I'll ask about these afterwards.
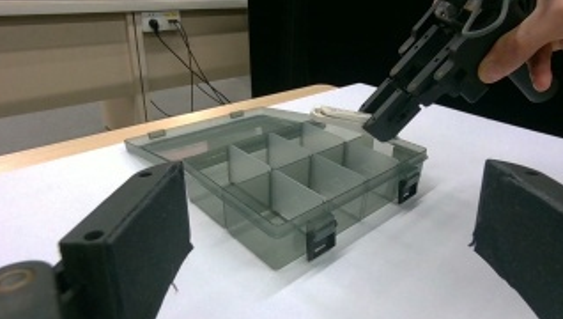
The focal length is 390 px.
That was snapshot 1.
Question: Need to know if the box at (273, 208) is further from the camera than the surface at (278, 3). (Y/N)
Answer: N

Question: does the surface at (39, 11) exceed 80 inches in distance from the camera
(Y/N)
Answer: N

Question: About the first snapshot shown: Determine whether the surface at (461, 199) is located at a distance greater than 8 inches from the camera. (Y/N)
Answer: Y

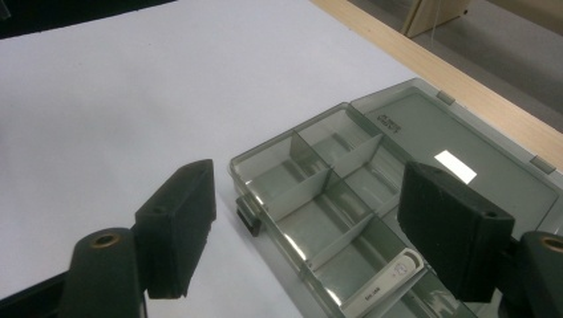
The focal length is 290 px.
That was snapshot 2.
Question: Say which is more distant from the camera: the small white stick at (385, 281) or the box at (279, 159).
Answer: box

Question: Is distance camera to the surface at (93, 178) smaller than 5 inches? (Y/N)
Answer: N

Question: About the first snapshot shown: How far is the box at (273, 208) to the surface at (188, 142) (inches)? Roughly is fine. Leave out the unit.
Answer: 7

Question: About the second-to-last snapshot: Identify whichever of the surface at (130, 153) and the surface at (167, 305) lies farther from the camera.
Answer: surface at (130, 153)

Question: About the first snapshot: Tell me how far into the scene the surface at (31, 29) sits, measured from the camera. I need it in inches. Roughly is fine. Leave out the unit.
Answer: 47

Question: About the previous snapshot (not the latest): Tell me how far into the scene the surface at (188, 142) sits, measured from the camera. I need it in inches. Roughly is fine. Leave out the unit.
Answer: 18

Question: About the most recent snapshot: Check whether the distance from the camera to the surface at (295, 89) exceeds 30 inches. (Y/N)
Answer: N

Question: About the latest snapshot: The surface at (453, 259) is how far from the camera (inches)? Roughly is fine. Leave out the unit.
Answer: 3

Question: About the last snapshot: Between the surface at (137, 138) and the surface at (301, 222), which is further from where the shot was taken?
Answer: surface at (137, 138)

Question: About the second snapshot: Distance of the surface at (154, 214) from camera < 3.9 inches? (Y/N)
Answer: Y

